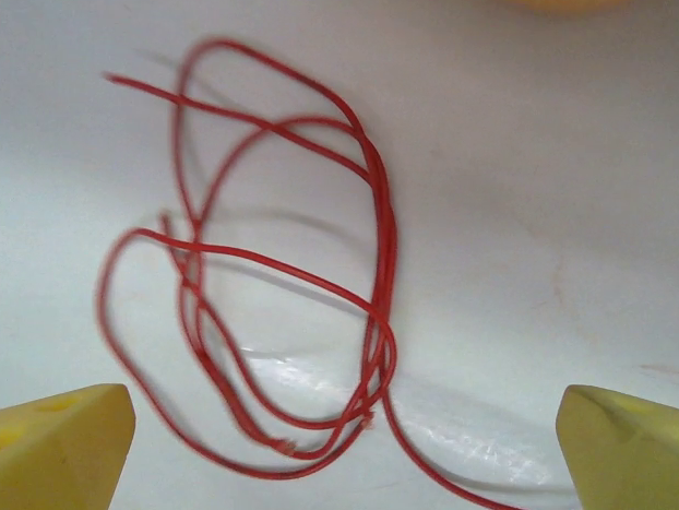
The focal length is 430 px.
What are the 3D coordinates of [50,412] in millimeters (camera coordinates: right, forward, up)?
(-52, 77, -29)

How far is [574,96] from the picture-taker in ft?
0.489

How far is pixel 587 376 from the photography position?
0.158 m

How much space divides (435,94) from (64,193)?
0.611 ft

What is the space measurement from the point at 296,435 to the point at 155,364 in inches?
3.11

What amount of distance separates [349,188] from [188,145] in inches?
3.08

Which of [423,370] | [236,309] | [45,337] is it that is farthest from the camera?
[45,337]

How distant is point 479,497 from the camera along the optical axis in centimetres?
17.2

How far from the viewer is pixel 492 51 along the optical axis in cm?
15.5

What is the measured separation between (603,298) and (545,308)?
2.0cm

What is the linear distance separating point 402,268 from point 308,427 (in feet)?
0.274

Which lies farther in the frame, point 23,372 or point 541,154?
point 23,372

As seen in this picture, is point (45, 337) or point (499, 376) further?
point (45, 337)

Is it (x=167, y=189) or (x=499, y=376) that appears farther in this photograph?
(x=167, y=189)

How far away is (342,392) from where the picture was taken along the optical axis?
0.186 meters

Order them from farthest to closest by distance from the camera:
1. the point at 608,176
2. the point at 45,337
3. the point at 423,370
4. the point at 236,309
the point at 45,337
the point at 236,309
the point at 423,370
the point at 608,176

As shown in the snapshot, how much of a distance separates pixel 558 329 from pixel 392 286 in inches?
2.52

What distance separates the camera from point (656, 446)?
67 millimetres

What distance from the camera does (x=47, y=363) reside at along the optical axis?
0.763ft

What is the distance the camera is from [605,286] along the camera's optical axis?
153 mm

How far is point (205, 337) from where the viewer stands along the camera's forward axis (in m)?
0.202

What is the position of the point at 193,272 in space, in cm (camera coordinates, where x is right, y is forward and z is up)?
(-6.8, 20.0, -0.8)

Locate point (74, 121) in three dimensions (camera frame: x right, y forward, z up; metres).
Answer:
(-0.131, 0.210, 0.066)
